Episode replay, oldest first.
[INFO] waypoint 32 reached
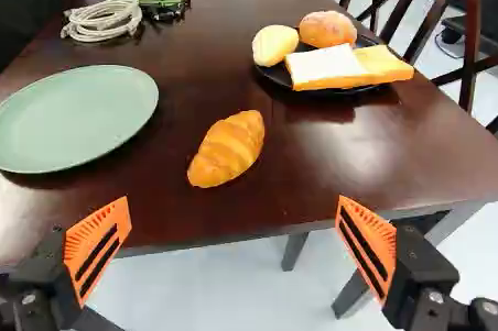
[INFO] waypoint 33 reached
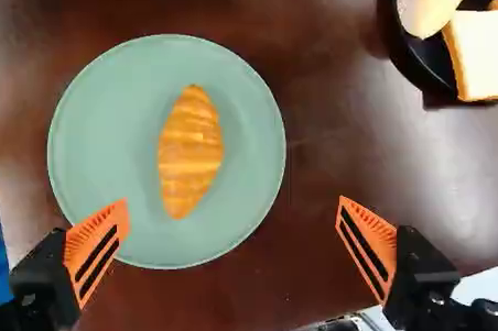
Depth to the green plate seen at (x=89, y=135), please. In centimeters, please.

29.4 cm

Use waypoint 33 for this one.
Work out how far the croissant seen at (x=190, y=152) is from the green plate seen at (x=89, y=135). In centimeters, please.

12.4 cm

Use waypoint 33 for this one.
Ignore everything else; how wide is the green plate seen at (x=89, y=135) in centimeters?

25.9 cm

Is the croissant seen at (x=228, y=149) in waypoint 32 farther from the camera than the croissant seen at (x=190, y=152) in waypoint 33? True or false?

True

